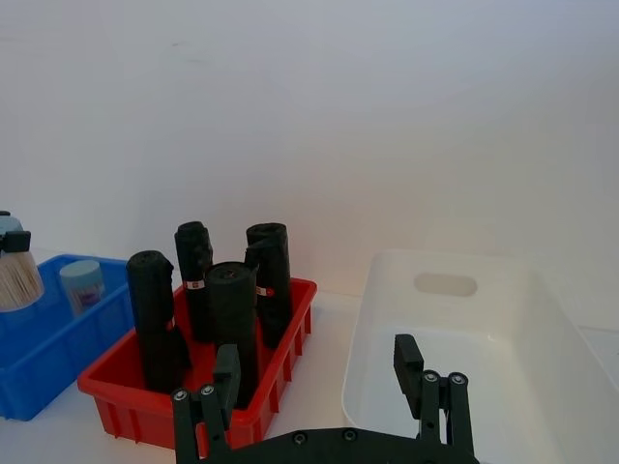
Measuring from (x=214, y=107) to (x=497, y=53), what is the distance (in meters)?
0.384

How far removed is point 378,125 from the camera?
20.12 inches

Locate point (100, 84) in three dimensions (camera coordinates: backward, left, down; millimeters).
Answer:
(-602, 332, -236)

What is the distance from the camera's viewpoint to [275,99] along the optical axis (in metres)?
0.537

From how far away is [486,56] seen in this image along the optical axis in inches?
17.63

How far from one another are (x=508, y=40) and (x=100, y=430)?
615mm

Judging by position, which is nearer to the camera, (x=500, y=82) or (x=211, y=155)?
(x=500, y=82)

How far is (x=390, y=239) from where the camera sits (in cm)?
56.7

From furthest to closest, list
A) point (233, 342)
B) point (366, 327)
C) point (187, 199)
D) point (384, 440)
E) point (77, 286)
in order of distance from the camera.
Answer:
point (187, 199), point (77, 286), point (366, 327), point (233, 342), point (384, 440)

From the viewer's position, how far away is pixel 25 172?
0.711 metres

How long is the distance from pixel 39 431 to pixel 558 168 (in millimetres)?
653

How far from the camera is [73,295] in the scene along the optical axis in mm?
520

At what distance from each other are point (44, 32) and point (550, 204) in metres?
0.785

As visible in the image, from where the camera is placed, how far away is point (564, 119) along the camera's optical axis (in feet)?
1.473

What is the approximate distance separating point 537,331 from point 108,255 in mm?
718

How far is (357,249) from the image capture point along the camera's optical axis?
0.589 m

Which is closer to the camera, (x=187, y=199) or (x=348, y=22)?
(x=348, y=22)

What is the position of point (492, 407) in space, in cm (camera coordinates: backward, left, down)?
(-40.1, -19.6, 18.6)

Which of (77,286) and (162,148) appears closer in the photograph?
(77,286)

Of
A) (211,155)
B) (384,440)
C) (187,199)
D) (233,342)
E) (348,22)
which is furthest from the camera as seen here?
(187,199)

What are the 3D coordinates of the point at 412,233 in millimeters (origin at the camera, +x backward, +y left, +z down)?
(-553, -152, 1)

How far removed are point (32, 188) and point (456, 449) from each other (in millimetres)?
851

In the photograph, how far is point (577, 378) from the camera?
0.326m
